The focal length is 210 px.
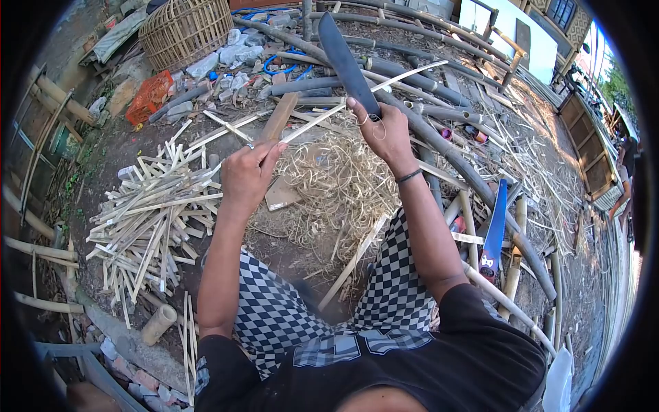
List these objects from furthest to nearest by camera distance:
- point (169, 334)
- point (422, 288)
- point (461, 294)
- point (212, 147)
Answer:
point (212, 147), point (169, 334), point (422, 288), point (461, 294)

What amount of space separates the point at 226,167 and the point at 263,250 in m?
0.502

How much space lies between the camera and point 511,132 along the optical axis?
3.285 ft

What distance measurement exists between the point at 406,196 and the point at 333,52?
0.873ft

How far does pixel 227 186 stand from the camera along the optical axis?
299mm

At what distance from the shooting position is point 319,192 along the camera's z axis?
75.7cm

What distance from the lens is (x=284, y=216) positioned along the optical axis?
770mm

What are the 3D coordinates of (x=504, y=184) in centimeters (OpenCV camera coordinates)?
(76.5, -8.1, 66.7)

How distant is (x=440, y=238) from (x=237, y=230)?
33.6cm

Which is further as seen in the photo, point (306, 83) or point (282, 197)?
point (306, 83)

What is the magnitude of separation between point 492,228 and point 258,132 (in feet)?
3.752

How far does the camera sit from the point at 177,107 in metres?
0.962

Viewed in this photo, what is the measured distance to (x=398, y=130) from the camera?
31.9 cm

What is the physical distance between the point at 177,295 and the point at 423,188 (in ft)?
3.028

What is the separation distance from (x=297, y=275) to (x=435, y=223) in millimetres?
525

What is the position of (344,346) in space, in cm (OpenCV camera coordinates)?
(2.7, 22.6, 27.5)

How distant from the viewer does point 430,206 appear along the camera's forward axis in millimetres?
329

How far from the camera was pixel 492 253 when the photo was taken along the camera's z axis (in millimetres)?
691

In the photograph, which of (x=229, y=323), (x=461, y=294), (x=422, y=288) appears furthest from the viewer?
(x=422, y=288)

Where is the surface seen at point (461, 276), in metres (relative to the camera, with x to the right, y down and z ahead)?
(0.258, 0.141, 0.326)

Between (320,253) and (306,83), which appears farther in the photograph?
(306,83)

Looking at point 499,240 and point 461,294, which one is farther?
point 499,240

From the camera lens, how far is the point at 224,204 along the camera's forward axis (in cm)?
30.4
